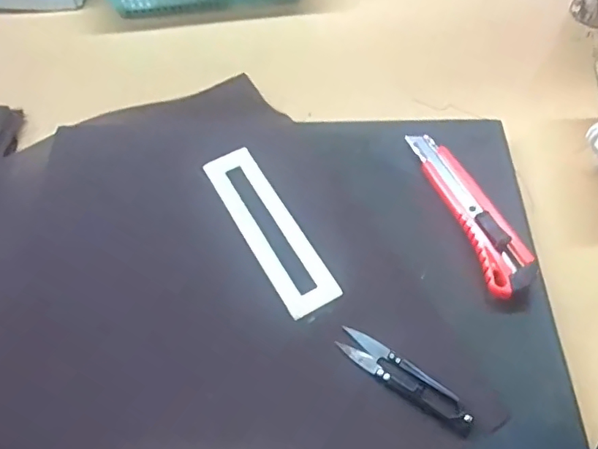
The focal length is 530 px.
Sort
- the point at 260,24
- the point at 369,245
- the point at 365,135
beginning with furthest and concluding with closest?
the point at 260,24
the point at 365,135
the point at 369,245

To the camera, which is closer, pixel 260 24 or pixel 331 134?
pixel 331 134

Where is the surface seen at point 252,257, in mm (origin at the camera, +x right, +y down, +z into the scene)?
(-36, 26, 411)

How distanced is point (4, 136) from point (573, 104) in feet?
1.801

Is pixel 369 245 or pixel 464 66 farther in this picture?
pixel 464 66

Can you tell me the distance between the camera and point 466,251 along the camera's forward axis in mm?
395

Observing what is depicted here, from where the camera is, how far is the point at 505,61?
0.596 metres

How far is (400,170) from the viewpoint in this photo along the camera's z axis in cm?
43.9

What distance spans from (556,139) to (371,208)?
0.203 meters

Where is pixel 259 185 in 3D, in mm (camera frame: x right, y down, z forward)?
(-33, -33, 442)

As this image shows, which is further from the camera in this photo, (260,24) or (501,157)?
(260,24)

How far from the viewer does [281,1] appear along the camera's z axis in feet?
1.943

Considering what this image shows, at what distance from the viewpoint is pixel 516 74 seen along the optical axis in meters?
0.576

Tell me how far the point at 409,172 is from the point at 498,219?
0.080 meters

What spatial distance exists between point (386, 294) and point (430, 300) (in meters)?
0.033

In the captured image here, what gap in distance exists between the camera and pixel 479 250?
392 millimetres

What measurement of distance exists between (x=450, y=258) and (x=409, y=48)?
0.288 metres

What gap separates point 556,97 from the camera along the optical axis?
0.545 metres

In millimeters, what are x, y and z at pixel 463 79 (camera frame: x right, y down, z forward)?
(170, -150, 548)

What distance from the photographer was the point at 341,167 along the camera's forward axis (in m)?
0.451

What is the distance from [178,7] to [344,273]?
374 millimetres

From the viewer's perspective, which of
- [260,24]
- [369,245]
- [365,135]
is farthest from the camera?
[260,24]

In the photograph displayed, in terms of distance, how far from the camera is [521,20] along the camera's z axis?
24.29 inches
